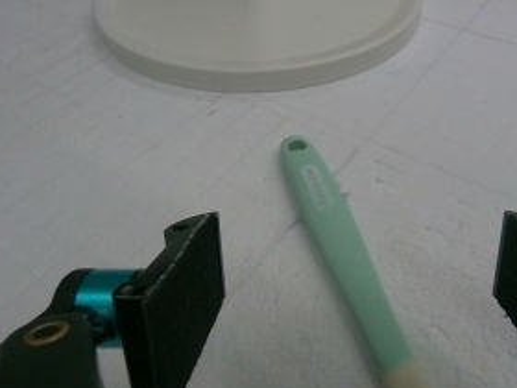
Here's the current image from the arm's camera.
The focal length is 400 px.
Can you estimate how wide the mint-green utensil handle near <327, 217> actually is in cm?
Just about 1.4 cm.
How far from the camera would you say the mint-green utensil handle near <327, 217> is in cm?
The depth is 15.2 cm.
